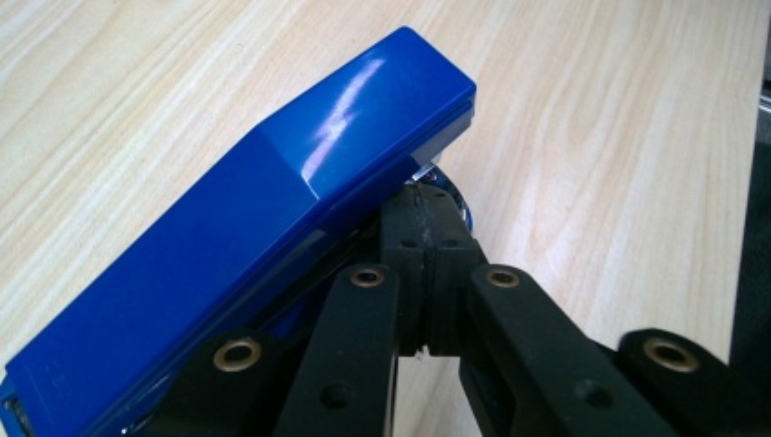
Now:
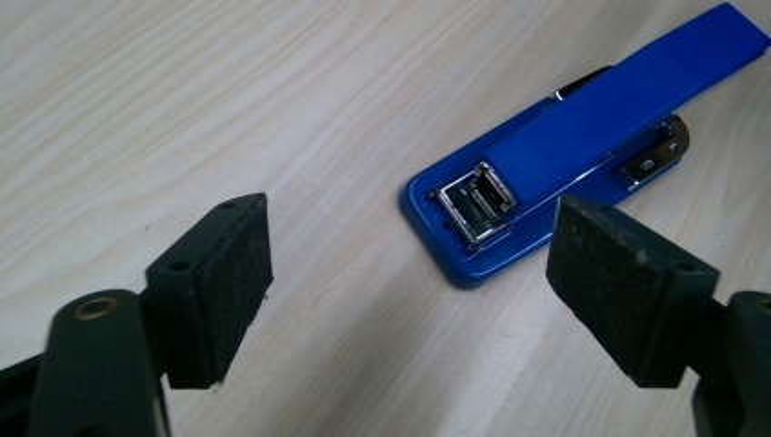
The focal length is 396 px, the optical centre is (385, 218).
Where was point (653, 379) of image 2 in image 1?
on the gripper
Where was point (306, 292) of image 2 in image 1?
out of view
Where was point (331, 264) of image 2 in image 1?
out of view
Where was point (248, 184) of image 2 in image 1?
out of view
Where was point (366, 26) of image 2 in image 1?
[1, 121]
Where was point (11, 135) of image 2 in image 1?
out of view
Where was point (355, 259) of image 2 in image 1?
out of view
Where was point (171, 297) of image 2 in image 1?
on the gripper
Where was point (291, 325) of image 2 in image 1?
out of view
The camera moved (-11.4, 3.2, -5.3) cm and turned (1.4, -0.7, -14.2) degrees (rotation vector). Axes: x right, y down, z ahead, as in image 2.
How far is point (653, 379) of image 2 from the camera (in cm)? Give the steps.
Same point in image 1: it moves with the camera, so can't triangulate
Depth: about 7.3 cm
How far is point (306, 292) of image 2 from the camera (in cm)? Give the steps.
Same point in image 1: out of view, so can't triangulate
Depth: about 14.2 cm
